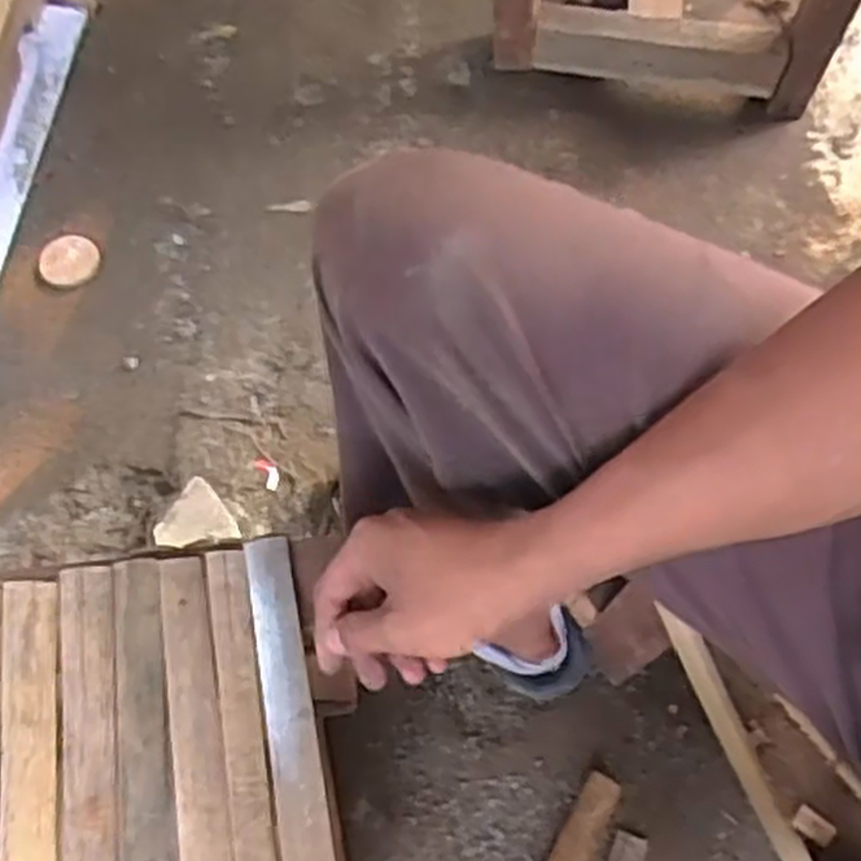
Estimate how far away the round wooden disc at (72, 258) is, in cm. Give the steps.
Edges: (36, 261), (100, 261)
Actual size: about 6.8 cm
Size in the image = 100 - 36 = 64 px
Focal length: about 990 px
Distance = focal length * actual size / size in the image = 990 * 6.8 / 64 = 105.2 cm
